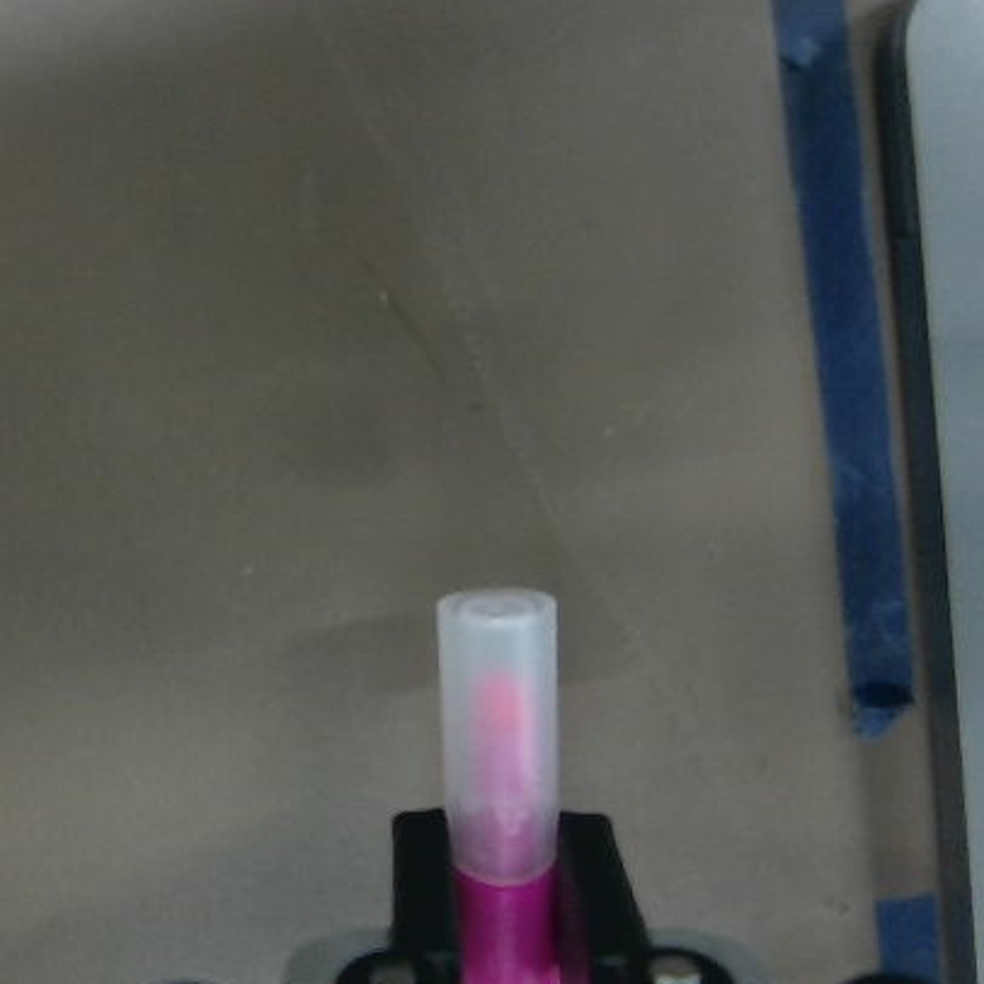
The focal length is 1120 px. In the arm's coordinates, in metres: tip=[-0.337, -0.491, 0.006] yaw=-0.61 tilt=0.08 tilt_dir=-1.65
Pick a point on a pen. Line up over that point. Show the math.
Pen: pixel (495, 631)
Going straight down, the gripper lands at: (500, 882)
Error right in the image ≈ -0.001 m
Error up in the image ≈ 0.040 m
Image right, in the arm's axes = (cos(yaw), sin(yaw)) = (cos(-0.61), sin(-0.61)) = (0.820, -0.573)
Image up, in the arm's axes = (-sin(yaw), cos(yaw)) = (0.573, 0.820)
Move = error right · image right + error up · image up = -0.001 · (0.820, -0.573) + 0.040 · (0.573, 0.820) = (0.022, 0.033) m
Goal = tip + move = (-0.337, -0.491) + (0.022, 0.033) = (-0.315, -0.458) m
Length of the move = √(0.022² + 0.033²) = 0.040 m
Lined up before the move (within 0.02 m)? 0.040 ≥ 0.02, so no
